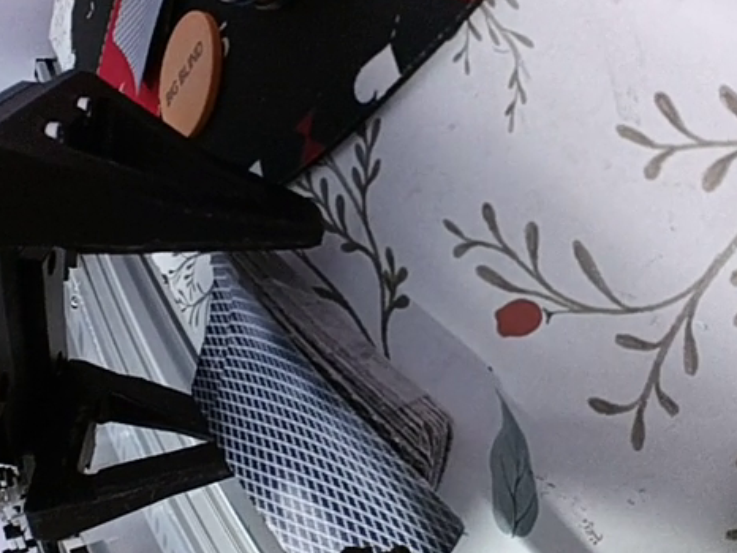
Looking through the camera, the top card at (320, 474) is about five inches away.
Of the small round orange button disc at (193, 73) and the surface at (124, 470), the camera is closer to the surface at (124, 470).
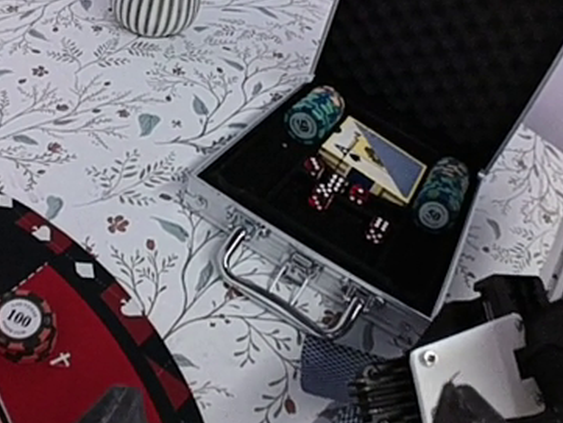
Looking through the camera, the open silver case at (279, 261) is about fifteen inches away.
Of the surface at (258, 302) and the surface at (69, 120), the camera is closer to the surface at (258, 302).
